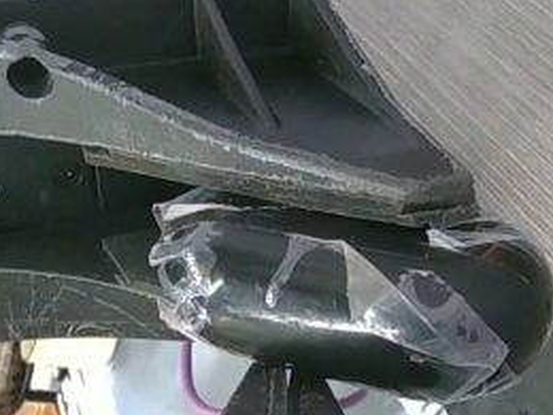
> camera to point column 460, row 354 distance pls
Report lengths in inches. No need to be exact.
about 5 inches
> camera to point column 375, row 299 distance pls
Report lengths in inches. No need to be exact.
about 5 inches
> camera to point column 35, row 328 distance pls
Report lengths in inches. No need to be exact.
about 7 inches
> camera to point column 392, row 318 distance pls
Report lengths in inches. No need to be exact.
about 5 inches
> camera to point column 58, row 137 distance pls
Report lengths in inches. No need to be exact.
about 6 inches
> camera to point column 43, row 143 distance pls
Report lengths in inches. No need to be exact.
about 7 inches
